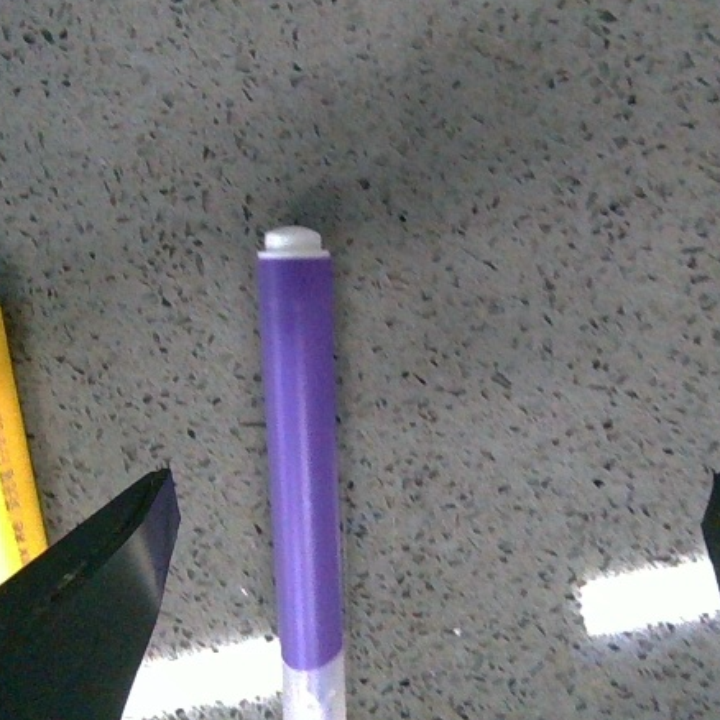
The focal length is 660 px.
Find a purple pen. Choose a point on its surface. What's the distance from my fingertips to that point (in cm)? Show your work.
Where the fingertips would meet: at (430, 497), depth ≈ 10.2 cm
Purple pen: at (295, 267), depth ≈ 13.0 cm
Forward = object depth − fingertip depth = 13.0 − 10.2 = 2.8 cm
Right of the fingertips ≈ -2.4 cm
Down from the fingertips ≈ -4.0 cm
Distance = √(forward² + right² + down²) = √(2.8² + (-2.4)² + (-4.0)²) = 5.4 cm
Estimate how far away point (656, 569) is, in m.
0.15
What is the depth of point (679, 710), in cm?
15.3
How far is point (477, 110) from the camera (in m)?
0.14
